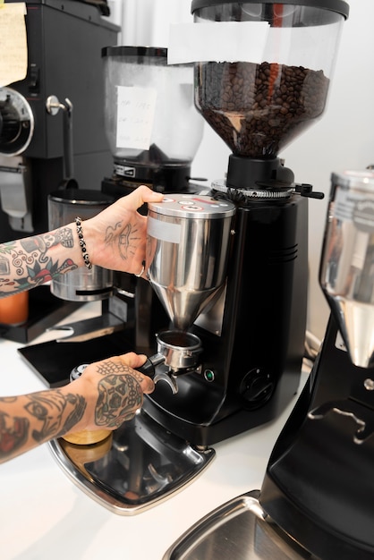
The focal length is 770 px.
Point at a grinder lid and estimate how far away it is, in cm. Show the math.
Position in the image: (192, 207)
Endpoints: (148, 204), (234, 208)
Apparent span = √((234 − 148)² + (208 − 204)²) = 86 px
Physical span ≈ 10.3 cm
Depth = focal length × physical span ÷ apparent span = 770 × 10.3 ÷ 86 = 92.2 cm
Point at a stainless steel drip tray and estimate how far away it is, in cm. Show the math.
Position in the image: (132, 465)
Endpoints: (63, 469), (211, 460)
Apparent span = √((211 − 63)² + (469 − 460)²) = 148 px
Physical span ≈ 19.0 cm
Depth = focal length × physical span ÷ apparent span = 770 × 19.0 ÷ 148 = 98.9 cm
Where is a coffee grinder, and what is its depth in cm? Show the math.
Position in the image: (149, 119)
Endpoints: (140, 46), (158, 190)
Apparent span = √((158 − 140)² + (190 − 46)²) = 145 px
Physical span ≈ 22.6 cm
Depth = focal length × physical span ÷ apparent span = 770 × 22.6 ÷ 145 = 120.0 cm
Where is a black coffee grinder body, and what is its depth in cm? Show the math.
Position in the image: (246, 331)
Endpoints: (203, 445), (298, 195)
Apparent span = √((298 − 203)² + (445 − 195)²) = 267 px
Physical span ≈ 34.8 cm
Depth = focal length × physical span ÷ apparent span = 770 × 34.8 ÷ 267 = 100.4 cm
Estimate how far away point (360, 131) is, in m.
1.193
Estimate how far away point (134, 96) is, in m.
1.131
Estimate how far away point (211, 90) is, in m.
0.958
